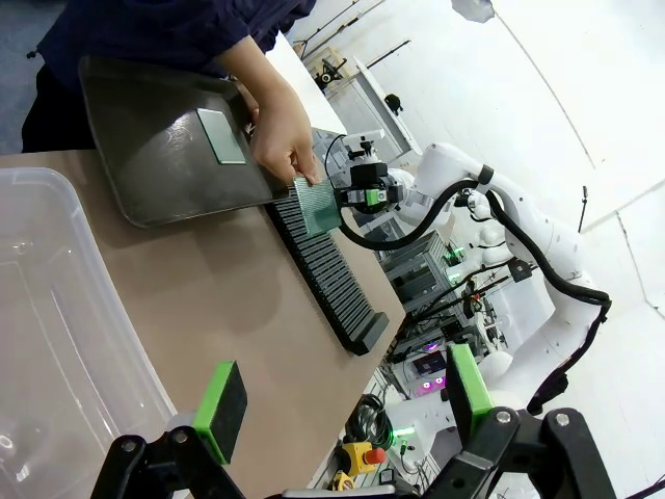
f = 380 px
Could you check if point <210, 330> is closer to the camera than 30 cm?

no

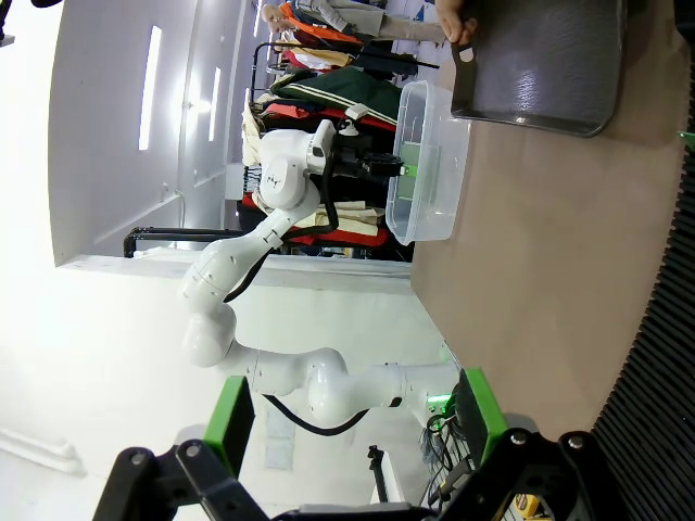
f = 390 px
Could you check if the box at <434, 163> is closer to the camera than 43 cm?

no

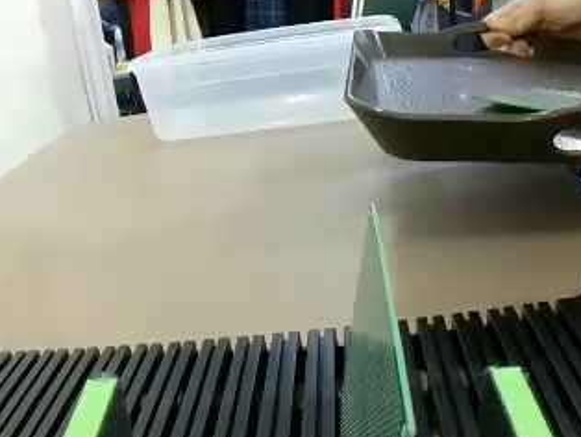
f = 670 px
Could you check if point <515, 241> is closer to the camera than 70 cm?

yes

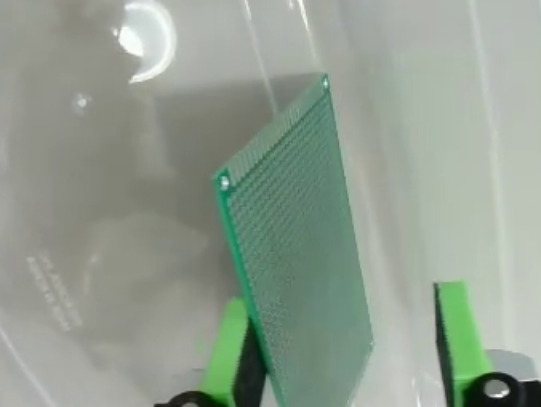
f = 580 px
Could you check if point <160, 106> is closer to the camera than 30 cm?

yes

